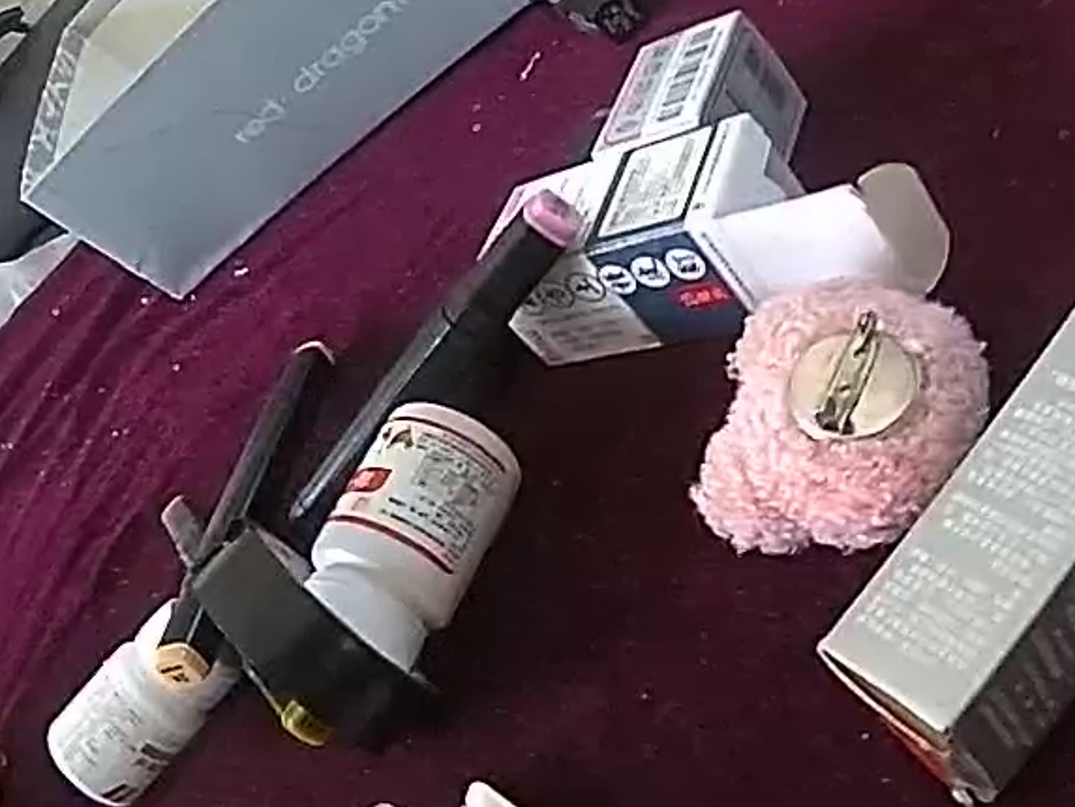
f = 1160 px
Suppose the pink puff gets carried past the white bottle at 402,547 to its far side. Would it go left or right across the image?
Left.
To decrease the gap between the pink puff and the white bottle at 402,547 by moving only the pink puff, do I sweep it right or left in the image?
Left.
